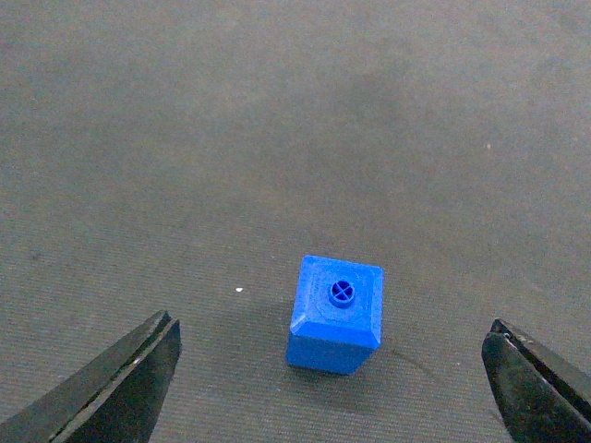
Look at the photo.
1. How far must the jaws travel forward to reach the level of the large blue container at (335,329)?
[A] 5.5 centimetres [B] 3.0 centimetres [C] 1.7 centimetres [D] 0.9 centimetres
A
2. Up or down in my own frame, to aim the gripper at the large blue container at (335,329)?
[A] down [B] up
A
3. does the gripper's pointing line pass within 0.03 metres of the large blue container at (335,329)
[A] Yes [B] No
B
